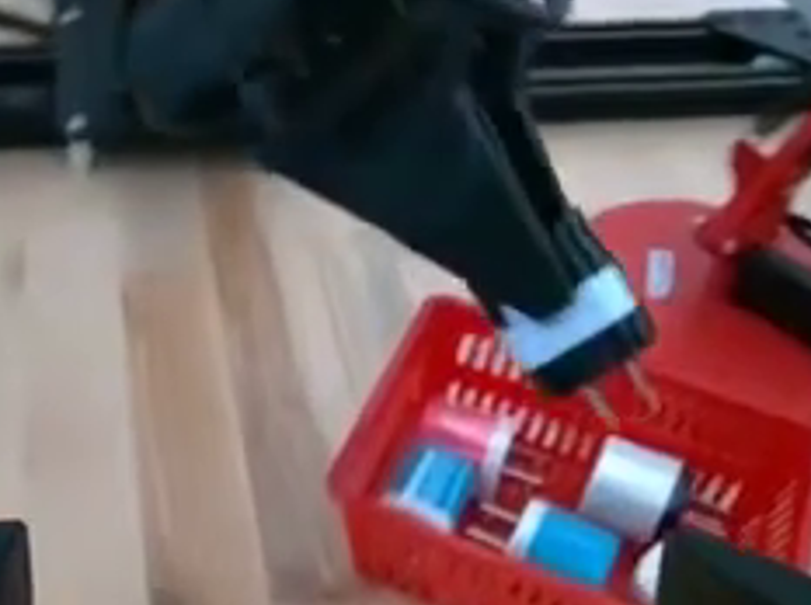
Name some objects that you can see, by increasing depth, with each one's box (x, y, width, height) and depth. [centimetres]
1. blue cylinder: [508, 497, 115, 91], 38.9 cm
2. white cylinder: [578, 438, 115, 101], 41.0 cm
3. blue cylinder: [386, 445, 94, 87], 41.1 cm
4. red cylinder: [421, 400, 98, 87], 43.0 cm

